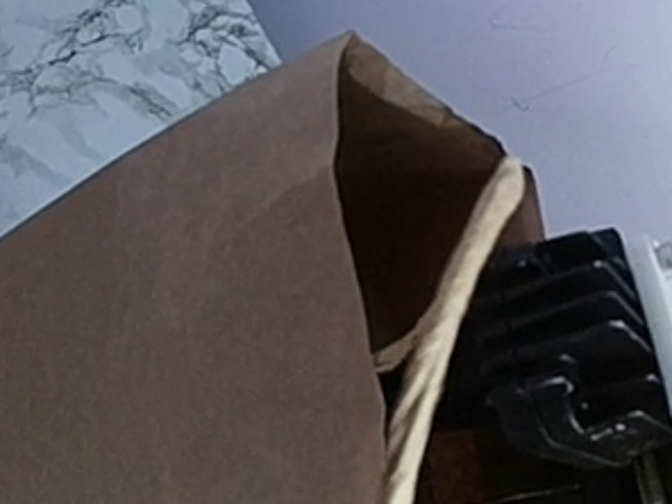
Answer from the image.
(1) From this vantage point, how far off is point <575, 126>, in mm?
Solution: 720 mm
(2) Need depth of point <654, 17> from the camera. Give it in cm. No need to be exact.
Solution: 65 cm
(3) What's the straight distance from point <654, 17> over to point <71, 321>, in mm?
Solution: 628 mm
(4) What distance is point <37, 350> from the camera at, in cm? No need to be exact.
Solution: 21 cm
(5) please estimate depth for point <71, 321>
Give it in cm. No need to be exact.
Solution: 20 cm
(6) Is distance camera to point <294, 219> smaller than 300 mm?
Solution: yes
